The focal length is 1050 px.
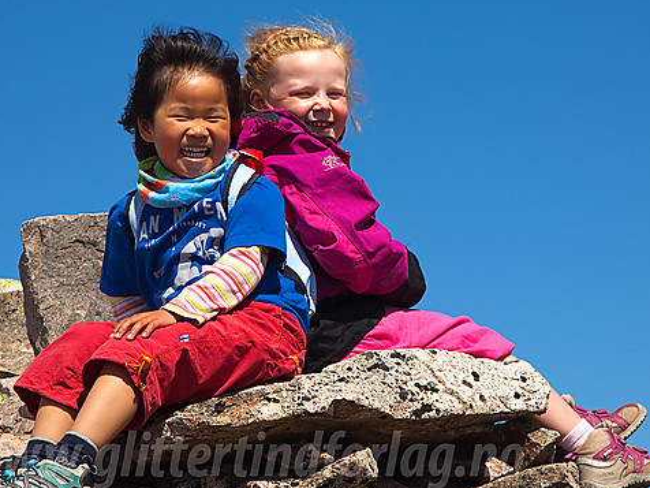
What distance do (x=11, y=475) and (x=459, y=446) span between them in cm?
222

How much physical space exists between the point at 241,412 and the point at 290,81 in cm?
186

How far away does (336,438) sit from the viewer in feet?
15.9

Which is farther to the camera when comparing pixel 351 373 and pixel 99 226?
pixel 99 226

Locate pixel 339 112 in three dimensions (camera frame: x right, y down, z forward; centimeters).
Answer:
(8, -69, 553)

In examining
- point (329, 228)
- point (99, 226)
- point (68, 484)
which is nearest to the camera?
point (68, 484)

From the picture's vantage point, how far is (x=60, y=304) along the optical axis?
7795 millimetres

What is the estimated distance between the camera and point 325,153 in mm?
5193

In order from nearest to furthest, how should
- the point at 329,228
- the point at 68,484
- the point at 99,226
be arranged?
1. the point at 68,484
2. the point at 329,228
3. the point at 99,226

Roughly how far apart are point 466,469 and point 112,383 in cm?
194

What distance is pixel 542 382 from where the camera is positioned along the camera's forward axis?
5299 mm

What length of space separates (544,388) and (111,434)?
2200 millimetres

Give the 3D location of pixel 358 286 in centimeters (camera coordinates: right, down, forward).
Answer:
(16, 21, 513)

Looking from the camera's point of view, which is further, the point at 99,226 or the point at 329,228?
the point at 99,226

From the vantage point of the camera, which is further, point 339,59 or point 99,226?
point 99,226

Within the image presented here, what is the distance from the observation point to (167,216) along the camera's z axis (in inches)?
190

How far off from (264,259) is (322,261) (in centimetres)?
43

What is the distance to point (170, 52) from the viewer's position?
4963mm

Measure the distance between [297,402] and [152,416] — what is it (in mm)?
642

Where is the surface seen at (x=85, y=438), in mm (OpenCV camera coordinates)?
(-955, 772, 4177)

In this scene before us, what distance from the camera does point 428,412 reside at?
4819mm

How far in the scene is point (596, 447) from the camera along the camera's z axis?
5538 millimetres

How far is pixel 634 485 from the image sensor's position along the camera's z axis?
5473 millimetres
